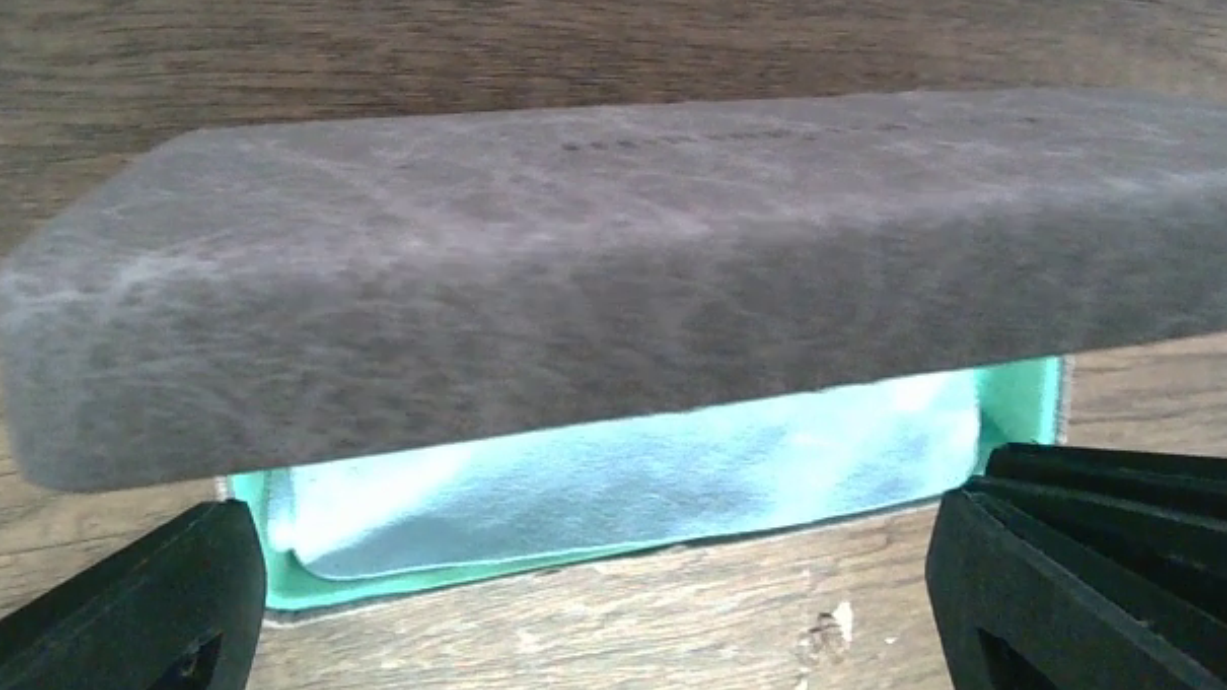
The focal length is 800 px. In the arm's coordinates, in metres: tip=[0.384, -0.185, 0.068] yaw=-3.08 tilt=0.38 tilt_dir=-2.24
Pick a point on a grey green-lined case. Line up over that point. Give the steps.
Grey green-lined case: pixel (585, 248)
Spot straight below the gripper: (517, 393)
Offset right in the image ≈ -0.008 m (as if seen from straight overhead; perspective puts the point's pixel right of the landing spot)
Offset up in the image ≈ 0.041 m
Image right, in the arm's axes = (cos(yaw), sin(yaw)) = (cos(-3.08), sin(-3.08)) = (-0.998, -0.062)
Image up, in the arm's axes = (-sin(yaw), cos(yaw)) = (0.062, -0.998)
Move = offset right × image right + offset up × image up = -0.008 × (-0.998, -0.062) + 0.041 × (0.062, -0.998) = (0.011, -0.040) m
Goal = tip + move = (0.384, -0.185) + (0.011, -0.040) = (0.395, -0.225) m
Length of the move = √(0.011² + (-0.040)²) = 0.041 m
Lined up already (within 0.02 m)? 0.041 ≥ 0.02, so no
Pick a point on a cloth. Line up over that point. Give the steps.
Cloth: pixel (645, 471)
Spot straight below the gripper: (517, 393)
Offset right in the image ≈ 0.022 m
Offset up in the image ≈ -0.013 m
Image right, in the arm's axes = (cos(yaw), sin(yaw)) = (cos(-3.08), sin(-3.08)) = (-0.998, -0.062)
Image up, in the arm's axes = (-sin(yaw), cos(yaw)) = (0.062, -0.998)
Move = offset right × image right + offset up × image up = 0.022 × (-0.998, -0.062) + (-0.013) × (0.062, -0.998) = (-0.023, 0.012) m
Goal = tip + move = (0.384, -0.185) + (-0.023, 0.012) = (0.361, -0.173) m
Length of the move = √((-0.023)² + 0.012²) = 0.026 m
Lined up already (within 0.02 m)? 0.026 ≥ 0.02, so no
